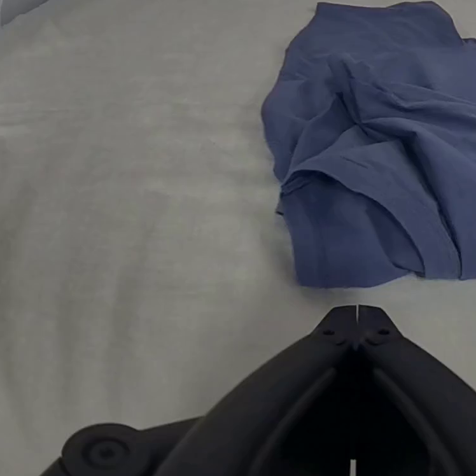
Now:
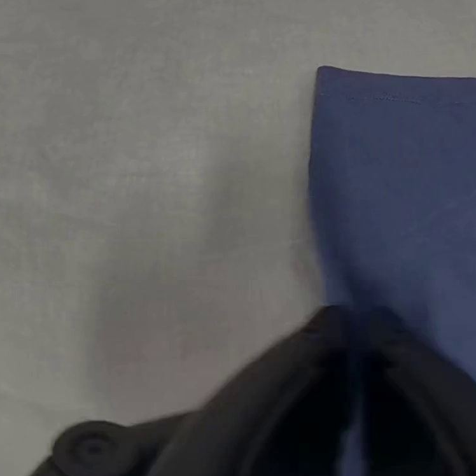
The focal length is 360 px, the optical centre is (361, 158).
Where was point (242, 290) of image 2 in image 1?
[277, 78]
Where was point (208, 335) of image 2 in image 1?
[261, 87]
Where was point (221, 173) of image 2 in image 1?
[275, 55]
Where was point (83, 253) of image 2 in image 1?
[212, 71]
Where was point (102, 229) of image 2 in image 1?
[222, 66]
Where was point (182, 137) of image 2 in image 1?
[261, 47]
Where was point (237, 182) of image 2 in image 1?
[281, 57]
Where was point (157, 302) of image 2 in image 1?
[243, 80]
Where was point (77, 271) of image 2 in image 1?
[208, 75]
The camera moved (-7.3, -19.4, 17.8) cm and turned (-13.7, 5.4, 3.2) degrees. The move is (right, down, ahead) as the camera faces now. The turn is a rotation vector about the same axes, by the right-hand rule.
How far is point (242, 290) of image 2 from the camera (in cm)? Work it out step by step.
In image 1: (277, 78)
Lens distortion: too large to triangulate
Depth by eye ≈ 12.0 cm
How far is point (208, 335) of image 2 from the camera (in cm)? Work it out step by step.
In image 1: (261, 87)
Lens distortion: too large to triangulate
Depth by eye ≈ 10.9 cm
